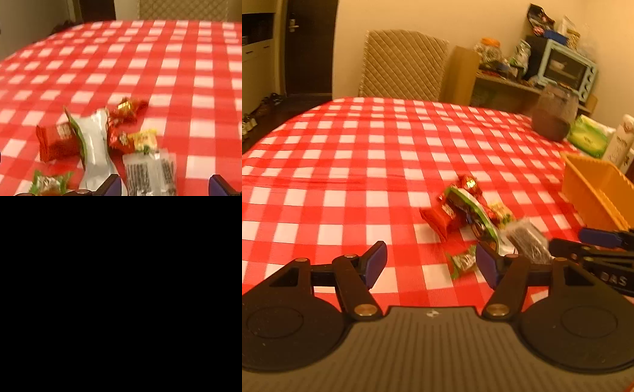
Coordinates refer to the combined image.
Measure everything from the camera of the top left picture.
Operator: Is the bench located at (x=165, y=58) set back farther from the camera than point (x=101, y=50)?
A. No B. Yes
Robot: A.
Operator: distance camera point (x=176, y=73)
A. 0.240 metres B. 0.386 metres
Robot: B.
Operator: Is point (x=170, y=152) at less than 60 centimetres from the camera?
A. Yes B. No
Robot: A.
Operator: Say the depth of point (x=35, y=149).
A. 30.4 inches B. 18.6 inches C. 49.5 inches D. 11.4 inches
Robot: D.
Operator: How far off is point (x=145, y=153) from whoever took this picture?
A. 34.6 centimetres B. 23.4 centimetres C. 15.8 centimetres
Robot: B.
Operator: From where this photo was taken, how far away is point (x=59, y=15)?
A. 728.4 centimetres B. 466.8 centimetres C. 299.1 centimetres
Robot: C.
